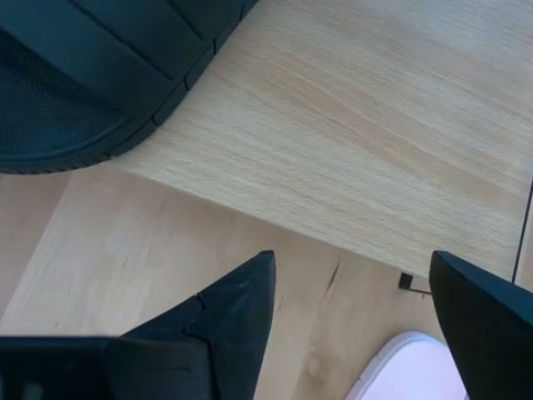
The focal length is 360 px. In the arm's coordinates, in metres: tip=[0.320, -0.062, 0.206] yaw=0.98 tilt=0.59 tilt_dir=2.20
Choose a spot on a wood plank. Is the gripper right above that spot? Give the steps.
Wood plank: at (353, 129)
Going straight down, the gripper lands at: (299, 270)
Gap right in the picture ≈ 0.029 m
Gap up in the picture ≈ 0.076 m
Picture right, in the arm's axes = (cos(yaw), sin(yaw)) = (cos(0.98), sin(0.98)) = (0.557, 0.830)
Picture up, in the arm's axes = (-sin(yaw), cos(yaw)) = (-0.830, 0.557)
Move = gap right × picture right + gap up × picture up = 0.029 × (0.557, 0.830) + 0.076 × (-0.830, 0.557) = (-0.047, 0.066) m
Target = tip + move = (0.320, -0.062) + (-0.047, 0.066) = (0.273, 0.004) m
Length of the move = √((-0.047)² + 0.066²) = 0.081 m
Lined up (within 0.02 m)? 0.081 ≥ 0.02, so no
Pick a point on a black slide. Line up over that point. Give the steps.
Black slide: at (77, 70)
Going straight down, the gripper lands at: (299, 270)
Gap right in the picture ≈ -0.094 m
Gap up in the picture ≈ 0.074 m
Picture right, in the arm's axes = (cos(yaw), sin(yaw)) = (cos(0.98), sin(0.98)) = (0.557, 0.830)
Picture up, in the arm's axes = (-sin(yaw), cos(yaw)) = (-0.830, 0.557)
Move = gap right × picture right + gap up × picture up = -0.094 × (0.557, 0.830) + 0.074 × (-0.830, 0.557) = (-0.114, -0.037) m
Target = tip + move = (0.320, -0.062) + (-0.114, -0.037) = (0.206, -0.099) m
Length of the move = √((-0.114)² + (-0.037)²) = 0.120 m
Lined up already (within 0.02 m)? 0.120 ≥ 0.02, so no
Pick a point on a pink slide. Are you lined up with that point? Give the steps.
Pink slide: at (410, 372)
Going straight down, the gripper lands at: (299, 270)
Gap right in the picture ≈ 0.131 m
Gap up in the picture ≈ -0.091 m
Picture right, in the arm's axes = (cos(yaw), sin(yaw)) = (cos(0.98), sin(0.98)) = (0.557, 0.830)
Picture up, in the arm's axes = (-sin(yaw), cos(yaw)) = (-0.830, 0.557)
Move = gap right × picture right + gap up × picture up = 0.131 × (0.557, 0.830) + (-0.091) × (-0.830, 0.557) = (0.148, 0.058) m
Target = tip + move = (0.320, -0.062) + (0.148, 0.058) = (0.468, -0.004) m
Length of the move = √(0.148² + 0.058²) = 0.159 m
Lined up (within 0.02 m)? 0.159 ≥ 0.02, so no
